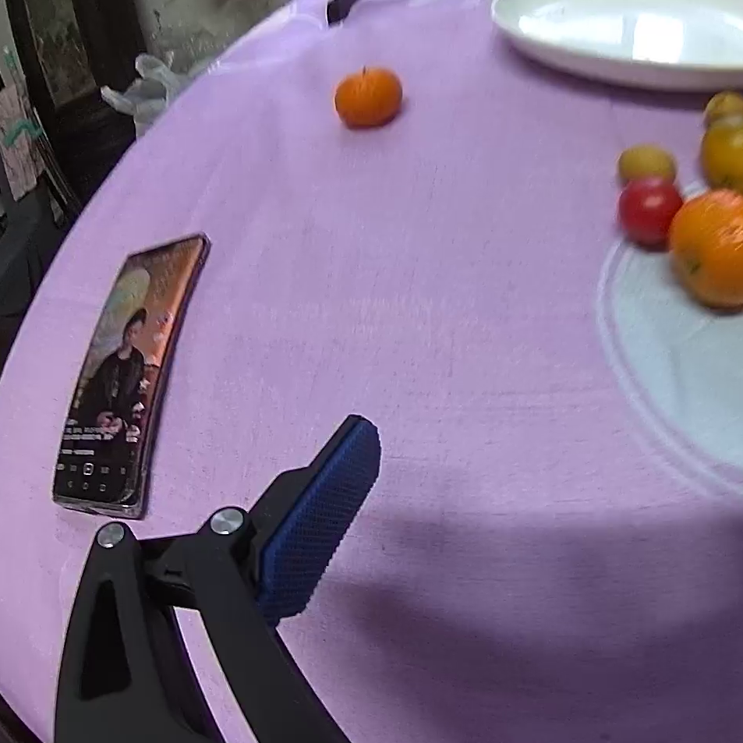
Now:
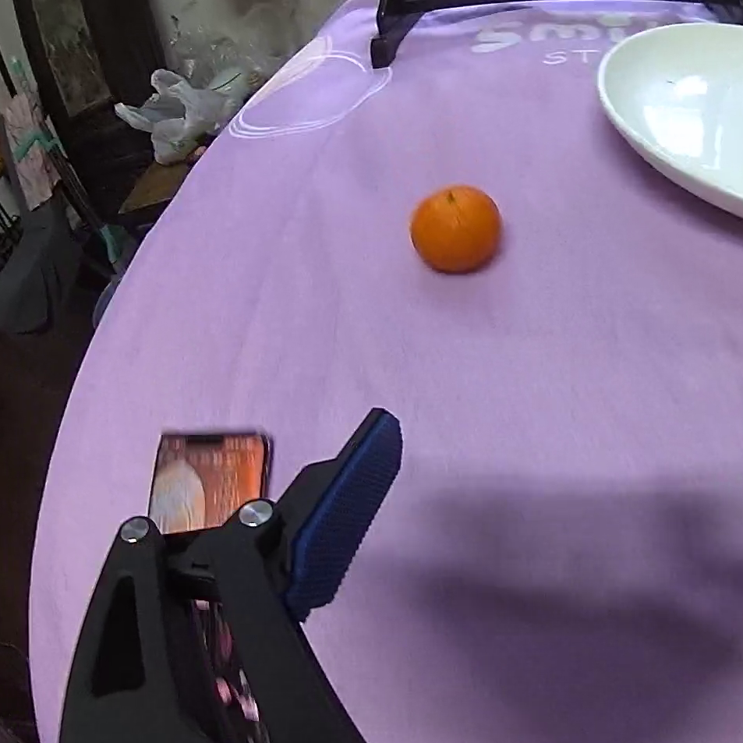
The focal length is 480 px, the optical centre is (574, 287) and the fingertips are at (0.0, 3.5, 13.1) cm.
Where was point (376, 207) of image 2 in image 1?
[315, 100]
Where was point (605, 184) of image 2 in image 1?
[493, 74]
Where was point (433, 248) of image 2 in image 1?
[348, 108]
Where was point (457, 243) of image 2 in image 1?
[366, 102]
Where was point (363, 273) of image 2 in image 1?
[300, 138]
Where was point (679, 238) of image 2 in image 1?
[545, 98]
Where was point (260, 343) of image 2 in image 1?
[214, 188]
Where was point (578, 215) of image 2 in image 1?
[465, 90]
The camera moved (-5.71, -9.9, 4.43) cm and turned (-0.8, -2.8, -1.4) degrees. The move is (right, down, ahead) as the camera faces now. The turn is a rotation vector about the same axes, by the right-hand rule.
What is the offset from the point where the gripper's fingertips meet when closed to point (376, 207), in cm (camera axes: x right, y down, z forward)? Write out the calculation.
Match in image 1: (315, 100)
Lens distortion: too large to triangulate
Estimated depth ≈ 25.8 cm
Right of the camera ≈ -11.4 cm
Down from the camera ≈ -4.6 cm
Offset = (right, down, depth) − fingertips = (-11.4, -4.6, 25.8) − (0.0, 3.5, 13.1) = (-11.4, -8.1, 12.7) cm
Would the fingertips close on that exact spot? no
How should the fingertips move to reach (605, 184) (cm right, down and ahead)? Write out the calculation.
Match in image 1: (493, 74)
Lens distortion: too large to triangulate
Estimated depth ≈ 26.7 cm
Right of the camera = (x − centre x) × depth / focal length = (605 − 574) × 26.7 / 480 = 1.7 cm
Down from the camera = (y − centre y) × depth / focal length = (184 − 287) × 26.7 / 480 = -5.7 cm
Offset = (right, down, depth) − fingertips = (1.7, -5.7, 26.7) − (0.0, 3.5, 13.1) = (1.7, -9.2, 13.6) cm
Would the fingertips close on that exact spot? no
